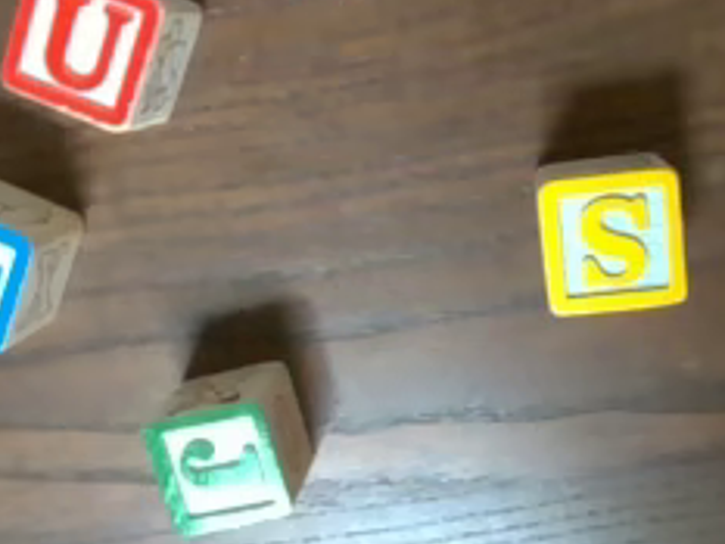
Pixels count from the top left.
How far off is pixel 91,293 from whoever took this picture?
~26.9 centimeters
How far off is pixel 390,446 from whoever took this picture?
~26.6 centimeters
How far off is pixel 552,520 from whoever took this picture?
~26.5 centimeters
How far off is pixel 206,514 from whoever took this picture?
~24.4 centimeters
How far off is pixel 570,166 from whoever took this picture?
~23.4 centimeters
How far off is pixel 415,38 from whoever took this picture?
~24.3 centimeters
